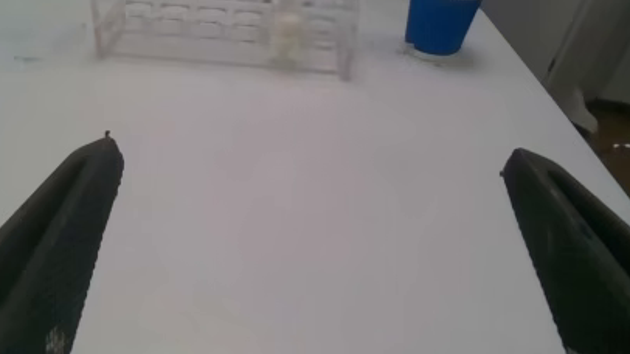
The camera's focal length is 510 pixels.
<question>Find the depth of the point at (100,340).
A. 9.5 cm
B. 5.9 cm
C. 15.1 cm
D. 24.0 cm</question>
<answer>D</answer>
<question>How far from the camera would you say the point at (560,27) is?
A. 402.2 cm
B. 251.5 cm
C. 157.2 cm</question>
<answer>C</answer>
<question>Would you say the point at (145,238) lies more than 60 cm from where the camera is?
A. No
B. Yes</question>
<answer>A</answer>
<question>What's the depth to the point at (266,33)?
A. 47.0 cm
B. 98.4 cm</question>
<answer>A</answer>
<question>Depth estimate for the point at (351,83), please.
A. 22.4 cm
B. 47.8 cm</question>
<answer>B</answer>
<question>Estimate the distance between the camera and the point at (146,177).
A. 33.8 cm
B. 66.3 cm
C. 8.8 cm
D. 17.2 cm</question>
<answer>A</answer>
<question>what depth is the point at (117,48) at
A. 17.3 cm
B. 46.8 cm
C. 28.4 cm
D. 77.2 cm</question>
<answer>B</answer>
